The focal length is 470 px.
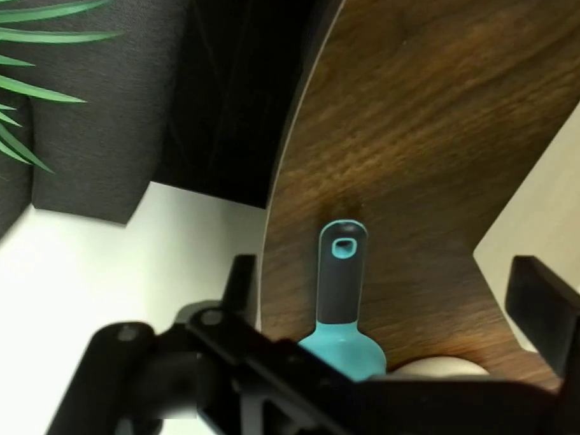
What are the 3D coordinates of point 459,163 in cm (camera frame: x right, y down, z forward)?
(7.5, -2.4, 20.7)

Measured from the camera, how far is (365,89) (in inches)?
7.40

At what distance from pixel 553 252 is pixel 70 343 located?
34.03 inches

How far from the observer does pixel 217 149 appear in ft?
4.27

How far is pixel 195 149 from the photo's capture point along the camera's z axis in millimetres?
1296

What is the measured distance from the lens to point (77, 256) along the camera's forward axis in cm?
96.6

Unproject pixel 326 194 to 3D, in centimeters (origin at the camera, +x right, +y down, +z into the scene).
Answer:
(1.7, -1.1, 21.5)

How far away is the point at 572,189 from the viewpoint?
183mm

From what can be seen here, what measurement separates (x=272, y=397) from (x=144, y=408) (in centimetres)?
3.1

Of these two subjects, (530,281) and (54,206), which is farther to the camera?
(54,206)

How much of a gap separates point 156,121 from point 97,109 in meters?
0.12

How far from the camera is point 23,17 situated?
2.116ft

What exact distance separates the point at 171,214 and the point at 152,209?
47mm

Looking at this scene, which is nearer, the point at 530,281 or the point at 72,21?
the point at 530,281

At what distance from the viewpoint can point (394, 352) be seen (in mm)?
277

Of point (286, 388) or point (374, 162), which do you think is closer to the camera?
point (286, 388)

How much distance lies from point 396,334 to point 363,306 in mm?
31

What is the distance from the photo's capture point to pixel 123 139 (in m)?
0.91

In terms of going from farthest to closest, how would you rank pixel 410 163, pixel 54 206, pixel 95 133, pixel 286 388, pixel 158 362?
pixel 54 206, pixel 95 133, pixel 410 163, pixel 158 362, pixel 286 388

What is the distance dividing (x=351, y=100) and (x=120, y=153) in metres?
0.82

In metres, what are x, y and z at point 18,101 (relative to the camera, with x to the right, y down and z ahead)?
(-0.450, -0.192, 0.776)

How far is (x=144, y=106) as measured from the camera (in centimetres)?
88.6

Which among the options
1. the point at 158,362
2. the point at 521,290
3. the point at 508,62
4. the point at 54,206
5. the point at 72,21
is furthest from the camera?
the point at 54,206
